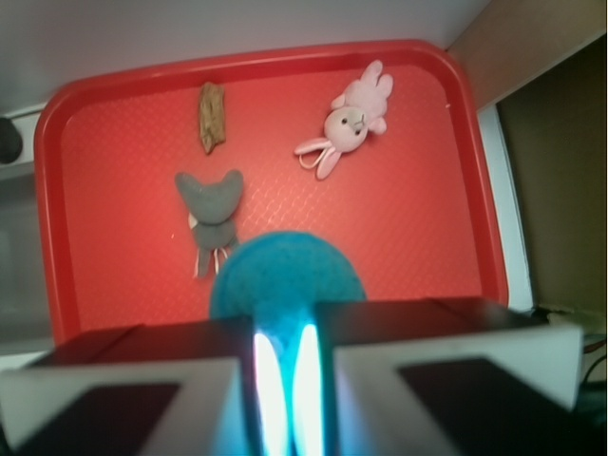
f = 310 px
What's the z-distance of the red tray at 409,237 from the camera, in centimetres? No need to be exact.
30 centimeters
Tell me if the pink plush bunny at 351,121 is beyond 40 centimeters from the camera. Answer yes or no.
No
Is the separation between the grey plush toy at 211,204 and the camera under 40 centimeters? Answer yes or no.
Yes
